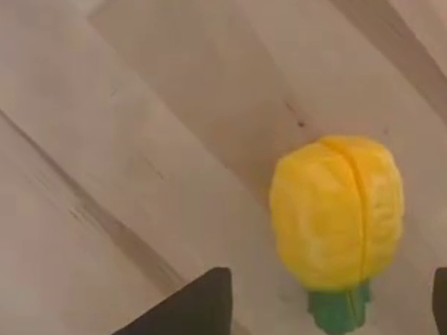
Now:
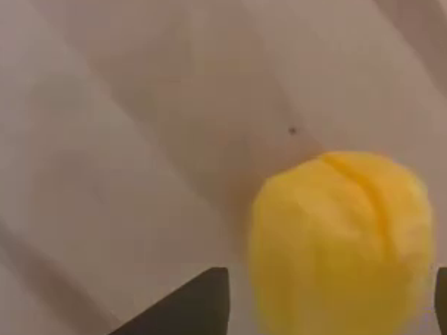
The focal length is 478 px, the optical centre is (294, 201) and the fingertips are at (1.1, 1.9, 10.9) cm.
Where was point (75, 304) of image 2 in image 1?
[147, 259]
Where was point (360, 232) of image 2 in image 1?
[343, 185]
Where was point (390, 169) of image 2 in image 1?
[365, 143]
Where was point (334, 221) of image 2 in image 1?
[325, 179]
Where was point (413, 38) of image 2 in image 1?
[383, 45]
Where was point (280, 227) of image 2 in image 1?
[288, 186]
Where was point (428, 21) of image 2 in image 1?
[393, 31]
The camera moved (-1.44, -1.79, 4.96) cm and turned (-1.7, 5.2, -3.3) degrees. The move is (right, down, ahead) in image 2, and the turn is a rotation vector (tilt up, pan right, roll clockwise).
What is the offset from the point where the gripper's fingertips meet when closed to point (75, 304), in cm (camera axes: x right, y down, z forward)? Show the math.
In image 1: (147, 259)
Lens distortion: small
With the camera's turn undone = (147, 259) rotated by (1.7, -5.2, 3.3) degrees = (96, 236)
Disparity in y = 236 - 304 = -68 px
Pixels from centre = 236 - 201 = 35 px
Depth = (focal length * move down - pixels from centre * move ahead) / disparity = (478 * (-1.79) - 35 * 4.96) / (-68) = (-855.62 - 173.6) / (-68) = -1029.22 / (-68) = 15.1 cm
Right of the camera = (x - centre x) * depth / focal length = (75 - 294) * 15.1 / 478 = -6.9 cm
Down from the camera = (y - centre y) * depth / focal length = (304 - 201) * 15.1 / 478 = 3.3 cm
Offset = (right, down, depth) - fingertips = (-6.9, 3.3, 15.1) - (1.1, 1.9, 10.9) = (-8.0, 1.4, 4.2) cm
Between the fingers? no
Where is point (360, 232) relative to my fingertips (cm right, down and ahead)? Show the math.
In image 1: (343, 185)
Lens distortion: small
With the camera's turn undone = (343, 185) rotated by (1.7, -5.2, 3.3) degrees = (301, 172)
Disparity in y = 172 - 232 = -60 px
Pixels from centre = 172 - 201 = -29 px
Depth = (focal length * move down - pixels from centre * move ahead) / disparity = (478 * (-1.79) - (-29) * 4.96) / (-60) = (-855.62 - (-143.84)) / (-60) = -711.78 / (-60) = 11.9 cm
Right of the camera = (x - centre x) * depth / focal length = (360 - 294) * 11.9 / 478 = 1.6 cm
Down from the camera = (y - centre y) * depth / focal length = (232 - 201) * 11.9 / 478 = 0.8 cm
Offset = (right, down, depth) - fingertips = (1.6, 0.8, 11.9) - (1.1, 1.9, 10.9) = (0.5, -1.1, 1.0) cm
Between the fingers? maybe
